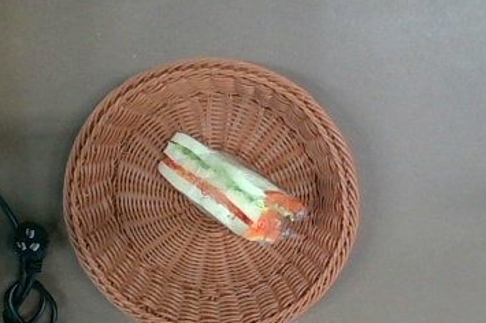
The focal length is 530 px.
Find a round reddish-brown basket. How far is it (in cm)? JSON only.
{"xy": [125, 242], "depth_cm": 57.0}
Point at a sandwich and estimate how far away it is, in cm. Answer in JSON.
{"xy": [230, 186], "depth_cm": 47.0}
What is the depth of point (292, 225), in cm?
56.8
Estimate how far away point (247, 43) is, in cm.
54.4
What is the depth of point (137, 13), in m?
0.539
